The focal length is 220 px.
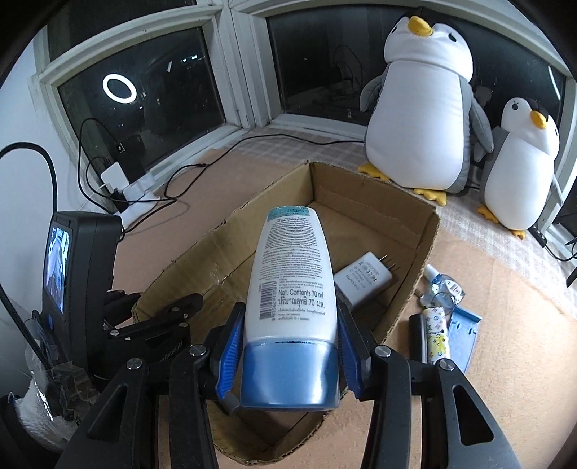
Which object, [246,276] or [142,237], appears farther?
[142,237]

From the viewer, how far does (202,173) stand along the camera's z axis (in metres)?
0.409

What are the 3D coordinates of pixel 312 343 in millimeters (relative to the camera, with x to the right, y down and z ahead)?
(9, 39, 87)

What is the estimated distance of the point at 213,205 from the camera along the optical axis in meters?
0.334

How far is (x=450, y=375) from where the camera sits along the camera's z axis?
55mm

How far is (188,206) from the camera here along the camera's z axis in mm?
344

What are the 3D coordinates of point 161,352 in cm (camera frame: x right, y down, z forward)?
(-8.1, 6.5, 11.4)

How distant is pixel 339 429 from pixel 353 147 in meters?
0.451

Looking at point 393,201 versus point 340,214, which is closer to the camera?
point 393,201

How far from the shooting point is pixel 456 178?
0.808 feet

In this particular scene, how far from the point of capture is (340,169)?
0.239m

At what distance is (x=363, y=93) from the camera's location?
0.934 feet

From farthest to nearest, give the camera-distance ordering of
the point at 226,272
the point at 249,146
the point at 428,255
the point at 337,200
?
the point at 249,146 → the point at 337,200 → the point at 226,272 → the point at 428,255

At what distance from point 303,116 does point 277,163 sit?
215 mm

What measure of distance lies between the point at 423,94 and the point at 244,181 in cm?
31.0

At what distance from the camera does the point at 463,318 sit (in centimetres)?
16.8

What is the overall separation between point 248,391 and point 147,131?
53.1cm

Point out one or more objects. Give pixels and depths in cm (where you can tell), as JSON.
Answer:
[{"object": "cardboard box", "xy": [420, 249]}, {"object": "patterned tube", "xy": [438, 333], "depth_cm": 15.8}, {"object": "lotion bottle", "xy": [289, 288], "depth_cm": 10.2}]
